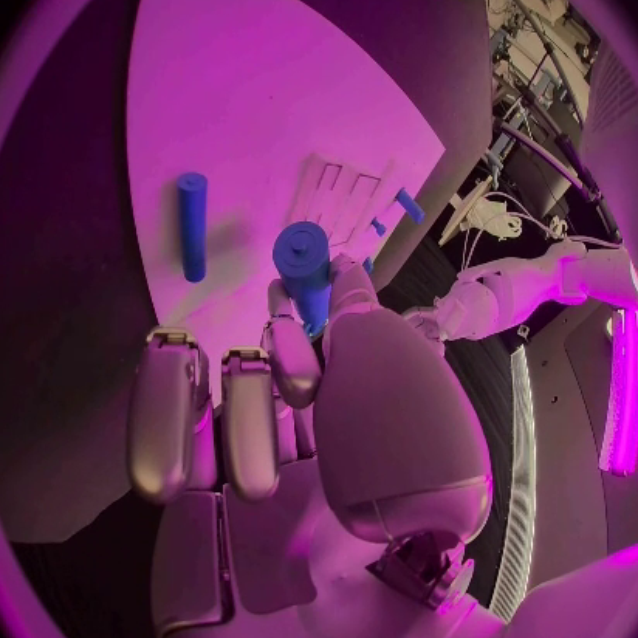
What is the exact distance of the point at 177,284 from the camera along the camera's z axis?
11.7 cm

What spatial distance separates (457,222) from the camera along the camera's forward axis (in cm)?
134.8

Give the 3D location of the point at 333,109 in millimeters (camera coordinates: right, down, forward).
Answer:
(8, -108, 108)

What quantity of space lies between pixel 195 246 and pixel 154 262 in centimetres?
3.0

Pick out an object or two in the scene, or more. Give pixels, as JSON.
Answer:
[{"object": "blue cylinder", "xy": [304, 264]}]

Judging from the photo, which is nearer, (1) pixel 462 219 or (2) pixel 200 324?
(2) pixel 200 324

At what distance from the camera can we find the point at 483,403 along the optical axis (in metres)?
1.355

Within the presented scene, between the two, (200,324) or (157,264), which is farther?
(200,324)

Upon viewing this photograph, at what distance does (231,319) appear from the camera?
19.4 centimetres

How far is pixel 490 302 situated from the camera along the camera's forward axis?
0.954 ft

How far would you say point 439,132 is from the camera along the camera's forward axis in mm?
215

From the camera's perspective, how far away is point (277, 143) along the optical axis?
10.4 centimetres

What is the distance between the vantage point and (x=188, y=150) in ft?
0.238

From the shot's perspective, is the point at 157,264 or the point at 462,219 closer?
the point at 157,264

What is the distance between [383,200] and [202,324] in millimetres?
231

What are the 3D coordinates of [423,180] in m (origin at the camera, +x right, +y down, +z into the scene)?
(0.168, -0.184, 0.288)

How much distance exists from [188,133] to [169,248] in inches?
2.03

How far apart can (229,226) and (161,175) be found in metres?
0.053
